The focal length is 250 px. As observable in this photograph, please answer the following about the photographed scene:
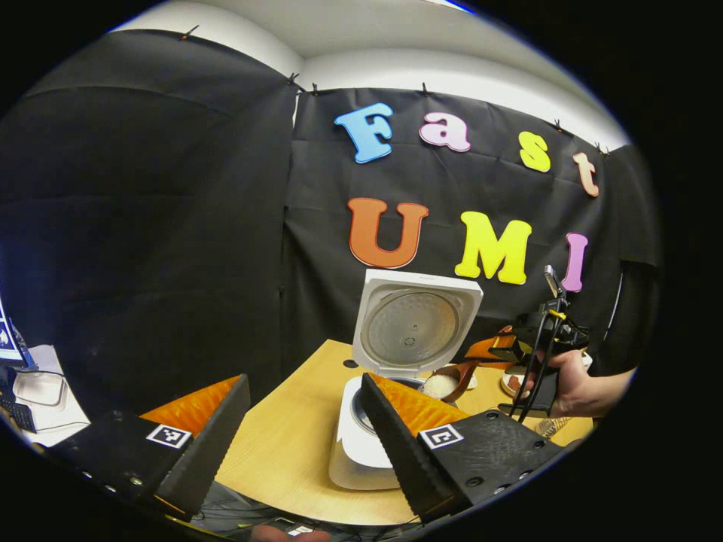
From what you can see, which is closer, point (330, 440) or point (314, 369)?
point (330, 440)

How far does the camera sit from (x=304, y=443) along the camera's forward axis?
1.148ft

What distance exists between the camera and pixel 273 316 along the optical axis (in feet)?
3.104

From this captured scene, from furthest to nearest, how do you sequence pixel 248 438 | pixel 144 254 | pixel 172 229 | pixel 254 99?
1. pixel 254 99
2. pixel 172 229
3. pixel 144 254
4. pixel 248 438

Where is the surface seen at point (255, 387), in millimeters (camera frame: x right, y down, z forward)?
(-444, 594, 876)

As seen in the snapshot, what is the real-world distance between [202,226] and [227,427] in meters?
0.699

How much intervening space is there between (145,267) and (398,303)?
626 mm

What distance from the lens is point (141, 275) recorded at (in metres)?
0.432

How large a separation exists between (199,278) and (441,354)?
0.698 metres

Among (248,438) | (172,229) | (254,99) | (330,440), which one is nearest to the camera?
(248,438)

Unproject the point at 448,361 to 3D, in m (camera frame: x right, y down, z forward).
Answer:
(0.193, 0.213, 0.455)

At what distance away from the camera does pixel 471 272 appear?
0.893m

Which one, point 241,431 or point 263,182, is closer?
point 241,431

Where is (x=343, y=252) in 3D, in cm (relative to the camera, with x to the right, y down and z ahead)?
(-7.2, -8.3, 94.8)

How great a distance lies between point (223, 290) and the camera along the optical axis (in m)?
0.701

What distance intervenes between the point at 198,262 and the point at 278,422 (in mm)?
558

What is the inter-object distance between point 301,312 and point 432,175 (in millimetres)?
852

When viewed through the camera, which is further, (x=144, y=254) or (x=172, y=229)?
(x=172, y=229)

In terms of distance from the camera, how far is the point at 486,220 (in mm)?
860

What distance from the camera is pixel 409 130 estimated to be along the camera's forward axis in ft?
2.804

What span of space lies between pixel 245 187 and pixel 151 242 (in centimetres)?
39.5

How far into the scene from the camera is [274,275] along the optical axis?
92.5 cm

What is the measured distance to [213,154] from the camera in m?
0.564
